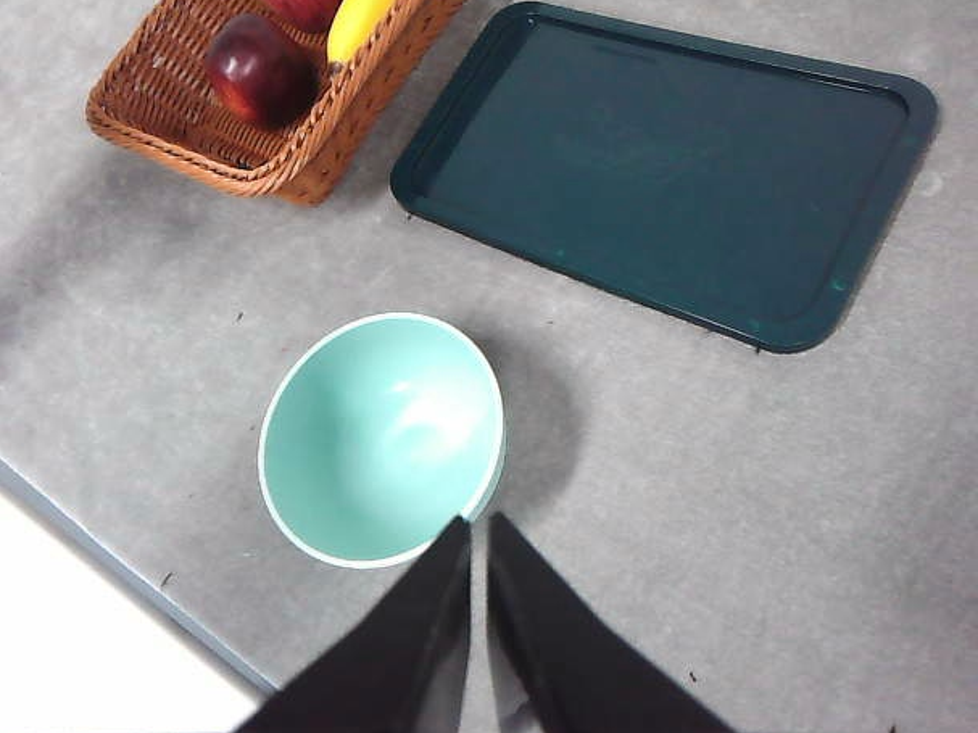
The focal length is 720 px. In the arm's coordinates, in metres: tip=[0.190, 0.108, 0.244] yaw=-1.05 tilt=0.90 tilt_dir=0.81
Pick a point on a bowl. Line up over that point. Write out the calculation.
Bowl: at (382, 440)
Going straight down, the gripper lands at: (648, 662)
Offset right in the image ≈ -0.128 m
Offset up in the image ≈ 0.112 m
Image right, in the arm's axes = (cos(yaw), sin(yaw)) = (cos(-1.05), sin(-1.05)) = (0.498, -0.867)
Image up, in the arm's axes = (-sin(yaw), cos(yaw)) = (0.867, 0.498)
Move = offset right × image right + offset up × image up = -0.128 × (0.498, -0.867) + 0.112 × (0.867, 0.498) = (0.033, 0.167) m
Target = tip + move = (0.190, 0.108) + (0.033, 0.167) = (0.223, 0.275) m
Length of the move = √(0.033² + 0.167²) = 0.170 m
Lined up before moving (within 0.02 m)? 0.170 ≥ 0.02, so no
